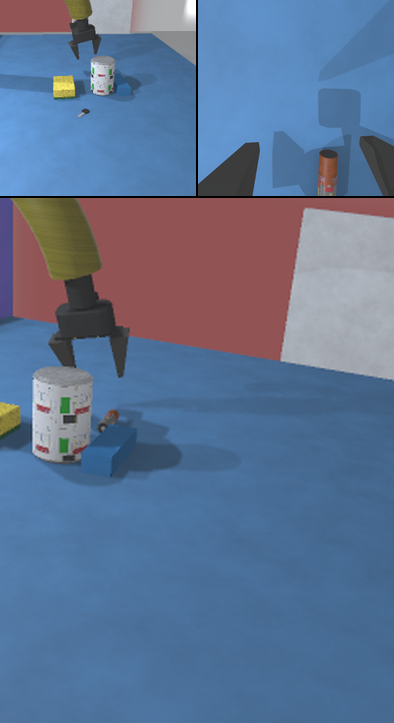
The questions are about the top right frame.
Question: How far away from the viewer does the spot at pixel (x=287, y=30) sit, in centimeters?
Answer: About 14.4 cm

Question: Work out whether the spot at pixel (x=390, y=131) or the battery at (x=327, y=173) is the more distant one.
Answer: The spot at pixel (x=390, y=131)

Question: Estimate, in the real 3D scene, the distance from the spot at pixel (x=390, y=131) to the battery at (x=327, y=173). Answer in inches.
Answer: About 3.5 in

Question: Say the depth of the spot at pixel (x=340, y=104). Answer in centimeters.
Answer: About 16.6 cm

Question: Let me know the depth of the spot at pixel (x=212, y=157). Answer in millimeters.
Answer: About 145 mm

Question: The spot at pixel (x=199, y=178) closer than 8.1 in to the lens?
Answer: Yes

